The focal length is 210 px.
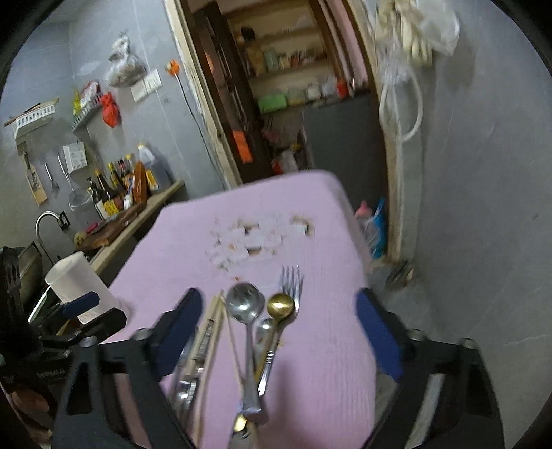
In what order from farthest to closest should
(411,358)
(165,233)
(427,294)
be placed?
(427,294)
(165,233)
(411,358)

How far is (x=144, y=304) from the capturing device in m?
0.280

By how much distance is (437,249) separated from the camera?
27.32 inches

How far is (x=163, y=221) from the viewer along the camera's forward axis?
20.67 inches

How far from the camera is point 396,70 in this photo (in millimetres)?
437

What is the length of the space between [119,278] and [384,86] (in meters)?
0.905

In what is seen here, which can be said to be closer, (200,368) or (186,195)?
(200,368)

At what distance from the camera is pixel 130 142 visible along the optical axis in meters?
0.801

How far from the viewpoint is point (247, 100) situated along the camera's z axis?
1435 mm

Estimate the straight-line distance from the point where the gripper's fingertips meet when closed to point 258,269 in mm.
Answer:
150

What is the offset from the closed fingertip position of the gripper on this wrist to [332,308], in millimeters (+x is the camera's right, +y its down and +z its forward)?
(54, 40, 70)

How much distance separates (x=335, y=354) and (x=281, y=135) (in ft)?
6.657

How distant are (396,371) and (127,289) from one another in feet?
1.422

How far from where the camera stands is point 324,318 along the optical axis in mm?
192

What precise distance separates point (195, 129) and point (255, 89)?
1382 millimetres

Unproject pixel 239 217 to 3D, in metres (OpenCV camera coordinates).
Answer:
(-0.076, -0.030, 0.422)

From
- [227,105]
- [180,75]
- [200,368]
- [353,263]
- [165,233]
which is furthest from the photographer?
[227,105]

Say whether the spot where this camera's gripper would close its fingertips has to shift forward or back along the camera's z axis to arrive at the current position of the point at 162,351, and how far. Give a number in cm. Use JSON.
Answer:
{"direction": "back", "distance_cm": 6.7}

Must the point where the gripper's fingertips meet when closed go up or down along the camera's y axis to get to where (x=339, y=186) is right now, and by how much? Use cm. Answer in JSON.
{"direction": "up", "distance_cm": 14.0}

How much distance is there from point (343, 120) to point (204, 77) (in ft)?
2.437

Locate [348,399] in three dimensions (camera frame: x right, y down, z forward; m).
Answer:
(0.056, 0.129, 0.120)

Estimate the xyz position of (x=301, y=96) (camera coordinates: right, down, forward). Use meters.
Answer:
(0.227, -1.263, 1.676)

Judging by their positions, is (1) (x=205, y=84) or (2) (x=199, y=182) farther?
(2) (x=199, y=182)

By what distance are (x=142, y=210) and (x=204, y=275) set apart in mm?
595

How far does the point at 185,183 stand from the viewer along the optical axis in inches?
36.07

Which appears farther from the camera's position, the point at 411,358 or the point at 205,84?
the point at 205,84

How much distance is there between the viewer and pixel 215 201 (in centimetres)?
51.7
